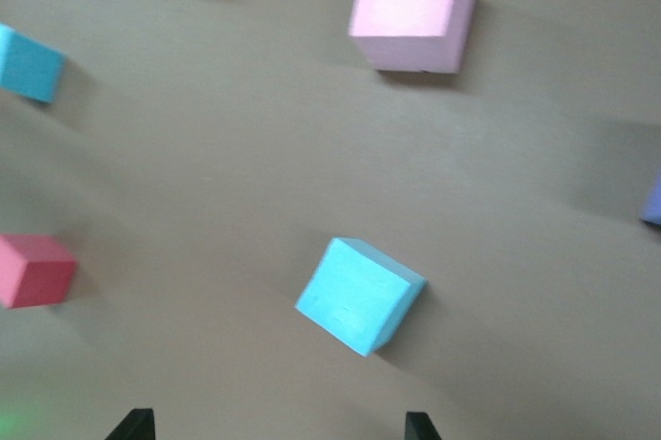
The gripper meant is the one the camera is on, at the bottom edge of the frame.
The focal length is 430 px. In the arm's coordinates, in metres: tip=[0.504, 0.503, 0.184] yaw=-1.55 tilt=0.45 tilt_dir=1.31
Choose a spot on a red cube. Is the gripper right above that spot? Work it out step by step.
Red cube: pixel (26, 268)
Where the gripper would land: (398, 338)
Offset right in the picture ≈ -0.395 m
Offset up in the picture ≈ 0.061 m
Picture right, in the arm's axes = (cos(yaw), sin(yaw)) = (cos(-1.55), sin(-1.55)) = (0.021, -1.000)
Picture up, in the arm's axes = (-sin(yaw), cos(yaw)) = (1.000, 0.021)
Move = offset right · picture right + offset up · picture up = -0.395 · (0.021, -1.000) + 0.061 · (1.000, 0.021) = (0.053, 0.396) m
Goal = tip + move = (0.504, 0.503) + (0.053, 0.396) = (0.557, 0.899) m
Length of the move = √(0.053² + 0.396²) = 0.400 m
Lined up (within 0.02 m)? 0.400 ≥ 0.02, so no
